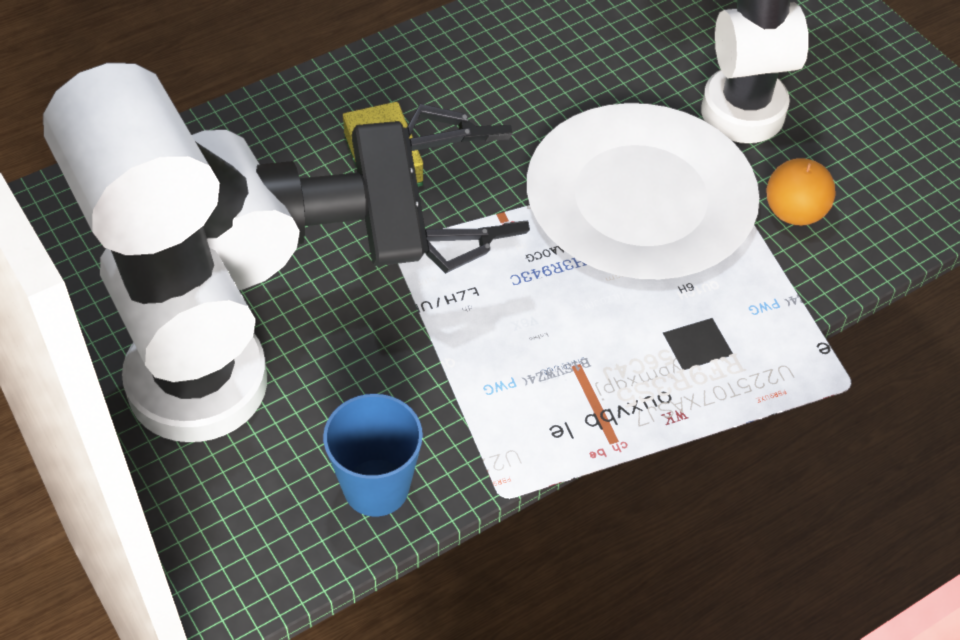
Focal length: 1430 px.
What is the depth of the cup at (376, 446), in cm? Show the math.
Real span ≈ 10.9 cm
Edges: (356, 397), (401, 505)
Apparent span = √((401 - 356)² + (505 - 397)²) = 117 px
Depth = focal length · real span / apparent span = 1430 · 10.9 / 117 = 133.2 cm
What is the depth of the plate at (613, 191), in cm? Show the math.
Real span ≈ 25.0 cm
Edges: (527, 191), (757, 191)
Apparent span = 757 - 527 = 230 px
Depth = focal length · real span / apparent span = 1430 · 25.0 / 230 = 155.4 cm
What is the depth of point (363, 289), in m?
1.482
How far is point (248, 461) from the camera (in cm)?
135.8
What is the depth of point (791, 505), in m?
2.217
